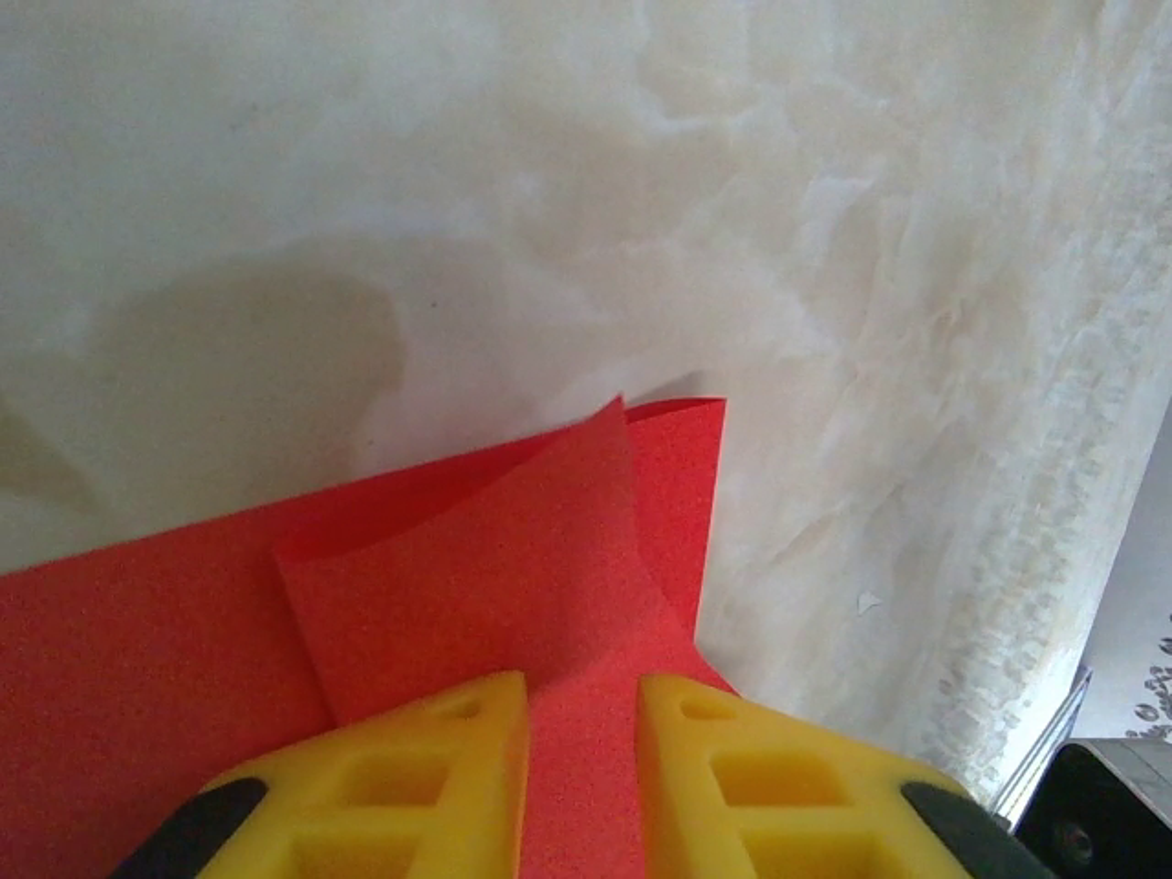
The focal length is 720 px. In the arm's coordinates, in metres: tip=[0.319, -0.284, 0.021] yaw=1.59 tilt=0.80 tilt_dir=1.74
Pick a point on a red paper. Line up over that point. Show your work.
Red paper: pixel (477, 586)
Where the gripper would land: (556, 692)
Gap right in the image ≈ -0.012 m
Gap up in the image ≈ 0.021 m
Image right, in the arm's axes = (cos(yaw), sin(yaw)) = (cos(1.59), sin(1.59)) = (-0.019, 1.000)
Image up, in the arm's axes = (-sin(yaw), cos(yaw)) = (-1.000, -0.019)
Move = gap right × image right + gap up × image up = -0.012 × (-0.019, 1.000) + 0.021 × (-1.000, -0.019) = (-0.021, -0.012) m
Goal = tip + move = (0.319, -0.284) + (-0.021, -0.012) = (0.298, -0.296) m
Length of the move = √((-0.021)² + (-0.012)²) = 0.024 m
Lined up before moving (within 0.02 m)? 0.024 ≥ 0.02, so no
